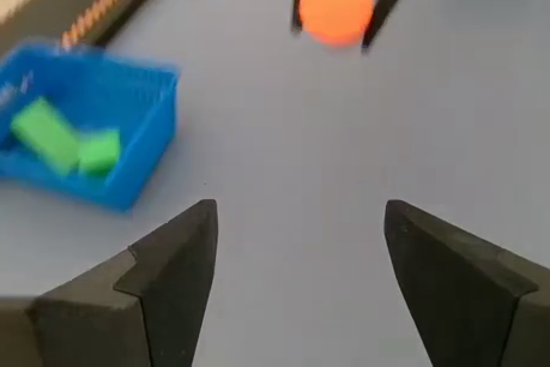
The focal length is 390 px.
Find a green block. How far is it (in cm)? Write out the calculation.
Position in the image: (41, 127)
Edges: (34, 151), (65, 120)
Size in pixels = sqrt((65 - 34)^2 + (151 - 120)^2) = 44 px
Real size: about 3.4 cm
Depth = focal length * real size / size in pixels = 390 * 3.4 / 44 = 30.1 cm
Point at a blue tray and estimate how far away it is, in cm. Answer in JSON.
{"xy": [110, 91], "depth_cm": 33.6}
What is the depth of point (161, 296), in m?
0.07
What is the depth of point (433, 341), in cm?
8.2
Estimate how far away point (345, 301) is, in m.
0.24
